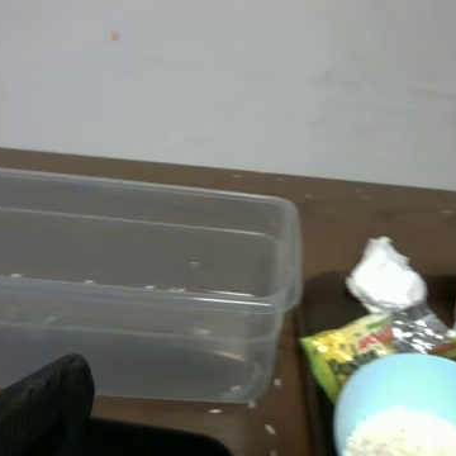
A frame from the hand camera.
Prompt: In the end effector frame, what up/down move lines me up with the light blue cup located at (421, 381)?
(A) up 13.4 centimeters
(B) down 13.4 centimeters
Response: B

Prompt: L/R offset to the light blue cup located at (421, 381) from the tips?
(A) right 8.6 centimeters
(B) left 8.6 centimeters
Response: A

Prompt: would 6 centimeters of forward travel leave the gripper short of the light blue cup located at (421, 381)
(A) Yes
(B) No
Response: A

